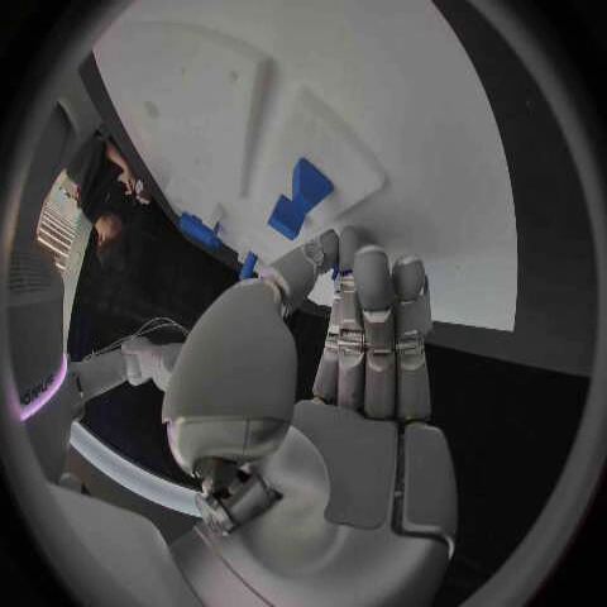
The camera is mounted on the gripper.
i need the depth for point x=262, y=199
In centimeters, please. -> 12.8 centimeters.
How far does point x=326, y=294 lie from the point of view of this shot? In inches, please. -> 11.2 inches from the camera.
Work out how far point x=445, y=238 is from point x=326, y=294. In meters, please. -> Approximately 0.211 meters.
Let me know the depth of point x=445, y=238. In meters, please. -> Maybe 0.080 meters.
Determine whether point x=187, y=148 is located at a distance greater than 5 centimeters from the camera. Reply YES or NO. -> YES
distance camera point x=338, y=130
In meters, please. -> Maybe 0.057 meters.
